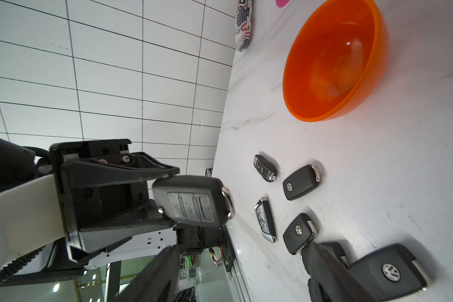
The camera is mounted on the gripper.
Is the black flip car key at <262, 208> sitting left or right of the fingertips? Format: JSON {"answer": "right"}
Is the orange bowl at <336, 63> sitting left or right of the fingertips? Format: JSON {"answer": "right"}
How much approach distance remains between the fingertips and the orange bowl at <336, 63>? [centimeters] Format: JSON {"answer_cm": 17.3}
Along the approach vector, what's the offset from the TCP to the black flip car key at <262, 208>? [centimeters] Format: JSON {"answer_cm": 20.5}
